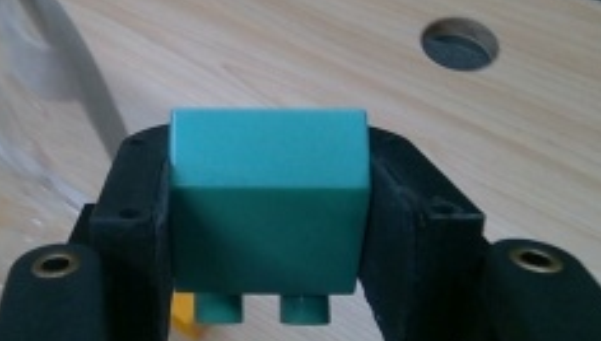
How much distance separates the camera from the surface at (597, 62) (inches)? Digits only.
14.9
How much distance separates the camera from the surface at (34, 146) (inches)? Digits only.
12.8
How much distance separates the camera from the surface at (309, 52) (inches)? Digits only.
14.8
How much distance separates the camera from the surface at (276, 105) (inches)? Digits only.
13.8
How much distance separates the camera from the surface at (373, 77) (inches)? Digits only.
14.4
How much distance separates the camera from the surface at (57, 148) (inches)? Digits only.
12.8
